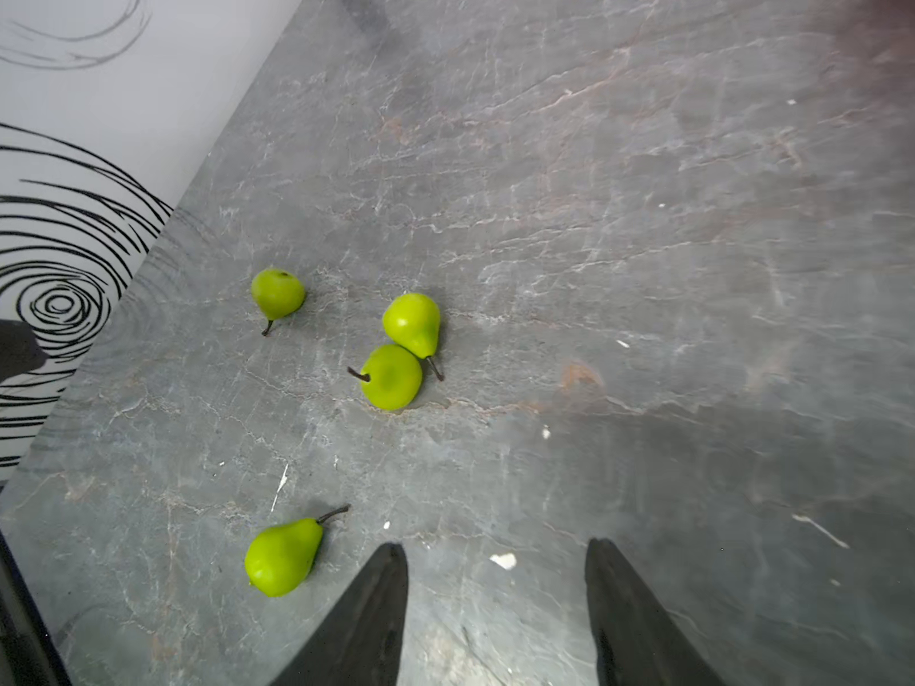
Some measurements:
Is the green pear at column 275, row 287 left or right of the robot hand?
Left
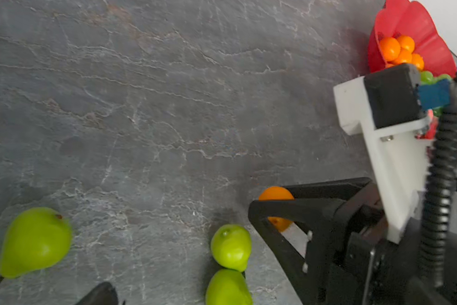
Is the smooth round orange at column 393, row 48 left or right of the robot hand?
Right
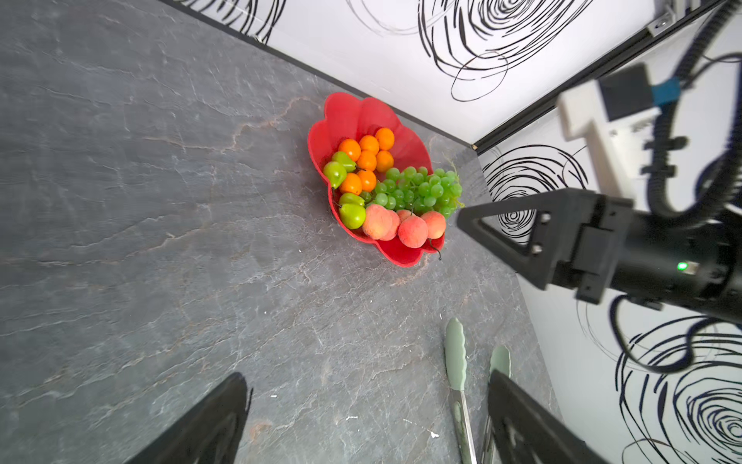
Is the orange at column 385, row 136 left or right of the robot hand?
Right
